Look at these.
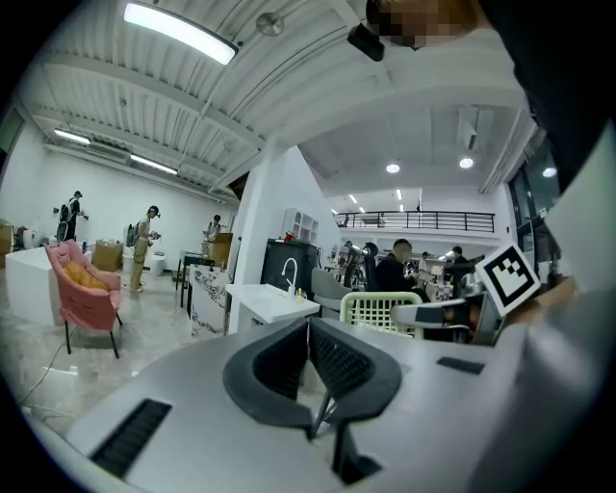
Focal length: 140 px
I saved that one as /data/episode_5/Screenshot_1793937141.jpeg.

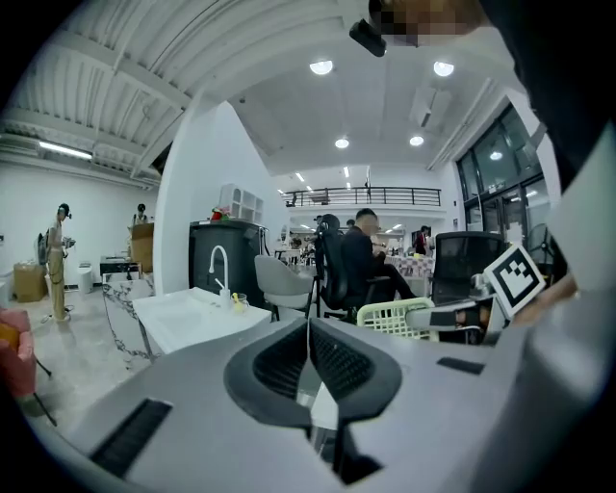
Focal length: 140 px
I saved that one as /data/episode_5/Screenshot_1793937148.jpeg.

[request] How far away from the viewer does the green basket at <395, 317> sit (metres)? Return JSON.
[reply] {"result_m": 0.18}
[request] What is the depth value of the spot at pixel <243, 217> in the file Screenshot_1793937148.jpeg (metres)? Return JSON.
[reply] {"result_m": 2.61}
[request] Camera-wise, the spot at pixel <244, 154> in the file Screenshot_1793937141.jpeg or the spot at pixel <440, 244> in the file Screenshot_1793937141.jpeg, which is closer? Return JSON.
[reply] {"result": "spot at pixel <244, 154> in the file Screenshot_1793937141.jpeg"}
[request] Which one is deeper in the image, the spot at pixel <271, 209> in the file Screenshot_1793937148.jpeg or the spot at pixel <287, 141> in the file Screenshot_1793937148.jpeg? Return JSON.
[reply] {"result": "spot at pixel <287, 141> in the file Screenshot_1793937148.jpeg"}
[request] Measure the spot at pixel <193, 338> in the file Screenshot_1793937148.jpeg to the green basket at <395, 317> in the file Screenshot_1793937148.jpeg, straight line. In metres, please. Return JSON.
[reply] {"result_m": 0.65}
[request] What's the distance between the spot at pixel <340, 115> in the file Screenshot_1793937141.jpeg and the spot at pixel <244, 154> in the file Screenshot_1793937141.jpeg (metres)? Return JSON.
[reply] {"result_m": 1.97}
